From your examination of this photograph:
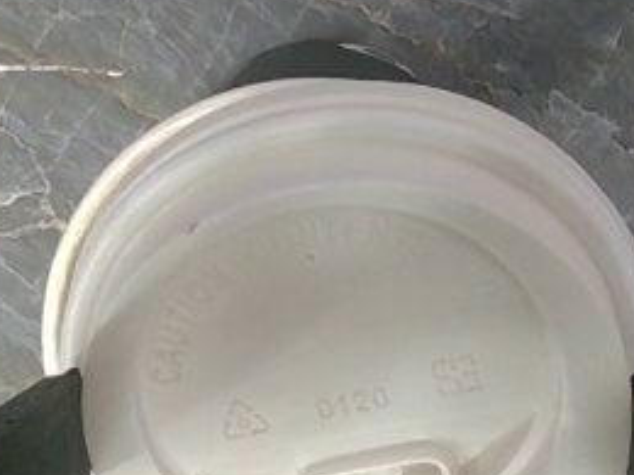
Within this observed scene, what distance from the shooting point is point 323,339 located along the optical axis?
0.469 feet

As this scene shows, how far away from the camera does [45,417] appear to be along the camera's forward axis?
0.414 ft

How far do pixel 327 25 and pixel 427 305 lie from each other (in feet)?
0.43

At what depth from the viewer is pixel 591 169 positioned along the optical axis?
0.27 metres

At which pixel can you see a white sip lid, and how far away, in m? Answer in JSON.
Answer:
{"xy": [352, 398], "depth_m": 0.146}

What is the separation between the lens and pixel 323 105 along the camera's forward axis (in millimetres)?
139

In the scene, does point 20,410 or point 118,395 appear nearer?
point 20,410

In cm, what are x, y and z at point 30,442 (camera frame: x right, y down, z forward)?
(-3.3, 2.3, 12.1)

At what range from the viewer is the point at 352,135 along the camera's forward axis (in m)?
0.14

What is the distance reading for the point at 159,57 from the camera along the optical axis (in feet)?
0.85

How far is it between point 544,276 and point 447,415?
25 mm

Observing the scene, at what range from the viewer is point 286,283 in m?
0.14

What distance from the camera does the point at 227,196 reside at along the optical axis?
0.14 m

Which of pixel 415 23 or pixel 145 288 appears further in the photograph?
pixel 415 23

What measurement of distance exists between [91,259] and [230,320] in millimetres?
22

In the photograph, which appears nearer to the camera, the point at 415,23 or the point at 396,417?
the point at 396,417

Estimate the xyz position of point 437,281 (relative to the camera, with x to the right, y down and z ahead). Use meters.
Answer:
(0.016, 0.006, 0.138)

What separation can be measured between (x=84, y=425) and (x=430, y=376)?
47 mm
